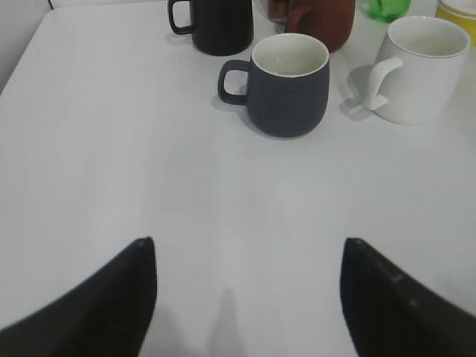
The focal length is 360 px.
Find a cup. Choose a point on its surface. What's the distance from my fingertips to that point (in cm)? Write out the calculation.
Where the fingertips would meet: pixel (246, 274), depth ≈ 12.0 cm
Cup: pixel (285, 100), depth ≈ 35.7 cm
Forward = object depth - fingertip depth = 35.7 - 12.0 = 23.7 cm
Right of the fingertips ≈ 4.3 cm
Down from the fingertips ≈ -9.9 cm
Total distance = √(forward² + right² + down²) = √(23.7² + 4.3² + (-9.9)²) = 26.0 cm
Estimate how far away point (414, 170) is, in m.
0.365
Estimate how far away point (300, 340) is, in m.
0.263
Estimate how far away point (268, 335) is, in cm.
26.6
